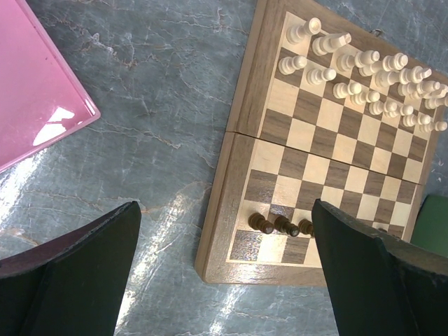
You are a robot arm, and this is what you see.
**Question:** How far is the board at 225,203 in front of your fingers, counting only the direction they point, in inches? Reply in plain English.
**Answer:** The remaining forward travel before the fingers are even with the board at 225,203 is 2.8 in.

